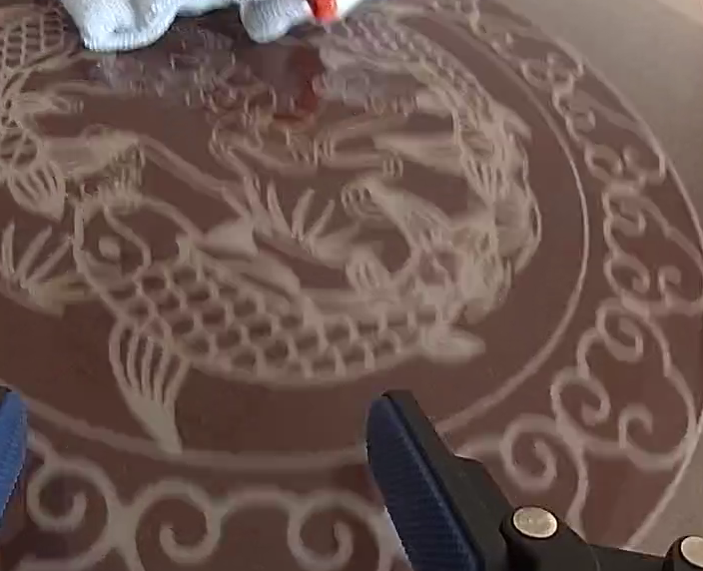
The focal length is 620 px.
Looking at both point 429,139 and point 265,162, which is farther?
point 429,139

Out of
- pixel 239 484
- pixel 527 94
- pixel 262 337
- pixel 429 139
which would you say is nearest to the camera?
pixel 239 484

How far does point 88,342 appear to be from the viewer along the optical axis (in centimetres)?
14.1

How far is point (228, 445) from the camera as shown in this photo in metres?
0.135

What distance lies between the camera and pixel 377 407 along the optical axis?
11.8 centimetres

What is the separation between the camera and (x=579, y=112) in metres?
0.240

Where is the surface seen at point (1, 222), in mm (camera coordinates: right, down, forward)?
(-100, -18, 155)

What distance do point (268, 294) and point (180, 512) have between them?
0.201 feet

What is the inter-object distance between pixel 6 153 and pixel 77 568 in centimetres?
13.2

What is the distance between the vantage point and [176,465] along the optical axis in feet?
0.425

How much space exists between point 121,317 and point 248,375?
1.40 inches

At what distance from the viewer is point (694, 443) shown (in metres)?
0.160

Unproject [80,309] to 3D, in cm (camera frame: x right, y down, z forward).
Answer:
(-6.9, 0.7, 14.6)

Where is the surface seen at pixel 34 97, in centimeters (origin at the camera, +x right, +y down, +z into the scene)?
(-10.9, -6.7, 18.7)

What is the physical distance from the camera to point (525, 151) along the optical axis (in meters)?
0.217

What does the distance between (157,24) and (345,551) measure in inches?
7.19

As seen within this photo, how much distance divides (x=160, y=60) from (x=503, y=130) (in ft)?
0.432

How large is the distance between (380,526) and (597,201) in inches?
5.50

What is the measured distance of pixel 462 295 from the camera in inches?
6.81

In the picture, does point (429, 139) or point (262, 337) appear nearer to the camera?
point (262, 337)

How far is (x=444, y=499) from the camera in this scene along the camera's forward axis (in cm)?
8.8

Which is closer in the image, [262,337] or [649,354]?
[262,337]

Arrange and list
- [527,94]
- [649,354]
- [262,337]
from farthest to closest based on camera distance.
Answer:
1. [527,94]
2. [649,354]
3. [262,337]
